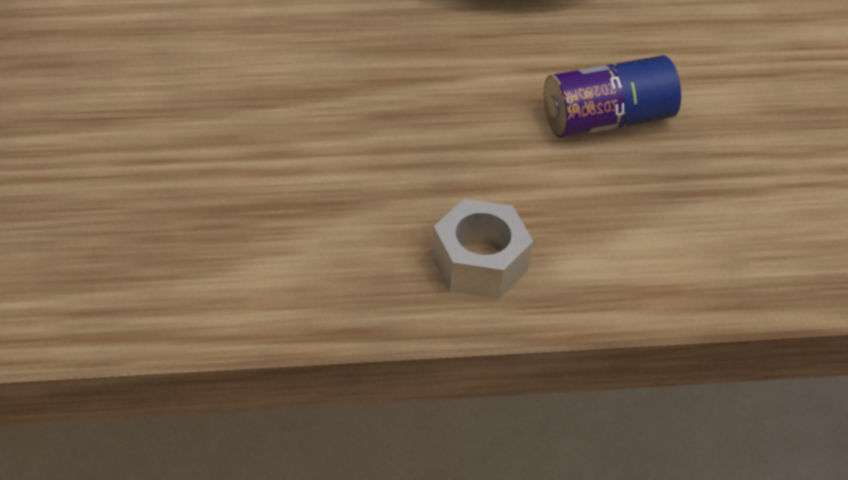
Tell me the distance from the viewpoint to the nut at (486, 230). Measure in millimetres. Reply in plain English.
Measured from the camera, the nut at (486, 230) is 589 mm away.
i need the depth for the battery at (612, 96)
Measure in millimetres. Reply in plain English.
The battery at (612, 96) lies at roughly 621 mm from the camera.
What distance is the spot at (466, 252) from the camera at? Measure in millimetres. Reply in plain English.
The depth of the spot at (466, 252) is 569 mm.
How much distance lies between the spot at (597, 104) and the nut at (486, 230), point to point? Measure in millimetres. Reply in plain English.
Between the spot at (597, 104) and the nut at (486, 230), the distance is 74 mm.
How far back from the lens is the spot at (594, 181)? Measure in millimetres. Reply in plain English.
Looking through the camera, the spot at (594, 181) is about 621 mm away.
What distance is the spot at (458, 211) from the camera at? Measure in millimetres. Reply in plain English.
In camera coordinates, the spot at (458, 211) has a depth of 582 mm.
distance camera the spot at (503, 208)
Measure in millimetres. Reply in plain English.
From the lens, the spot at (503, 208) is about 584 mm away.
Checking: how far is the spot at (597, 104) from my camera right now? Measure in millimetres. Reply in plain English.
The estimated depth of the spot at (597, 104) from the camera is 620 mm.
